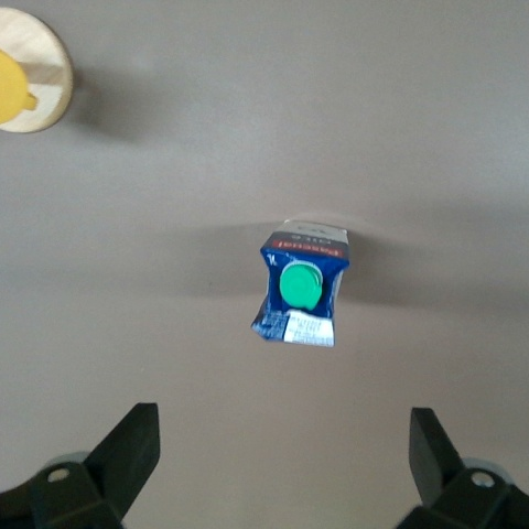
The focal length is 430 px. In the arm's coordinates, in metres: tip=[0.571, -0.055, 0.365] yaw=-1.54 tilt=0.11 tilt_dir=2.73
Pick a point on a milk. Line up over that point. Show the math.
Milk: at (302, 288)
Going straight down, the gripper lands at: (308, 309)
Offset right in the picture: about -0.004 m
Offset up in the picture: about 0.018 m
Picture right, in the arm's axes = (cos(yaw), sin(yaw)) = (cos(-1.54), sin(-1.54)) = (0.031, -1.000)
Picture up, in the arm's axes = (-sin(yaw), cos(yaw)) = (1.000, 0.031)
Move = offset right * picture right + offset up * picture up = -0.004 * (0.031, -1.000) + 0.018 * (1.000, 0.031) = (0.018, 0.005) m
Target = tip + move = (0.571, -0.055) + (0.018, 0.005) = (0.589, -0.050) m
Length of the move = sqrt(0.018^2 + 0.005^2) = 0.019 m
Already lined up (within 0.02 m)? 0.019 < 0.02, so yes
